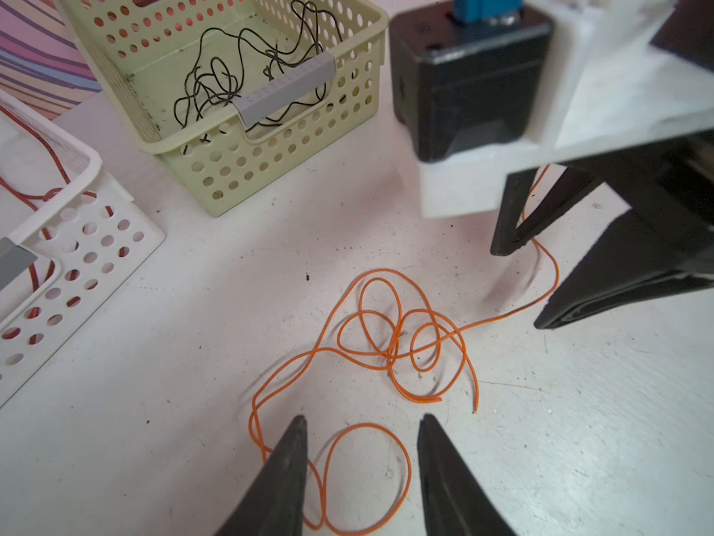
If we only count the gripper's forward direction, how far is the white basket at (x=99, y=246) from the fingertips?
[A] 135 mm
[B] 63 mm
[A]
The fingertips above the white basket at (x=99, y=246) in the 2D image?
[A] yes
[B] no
[B]
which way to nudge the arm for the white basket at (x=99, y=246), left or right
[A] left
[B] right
[A]
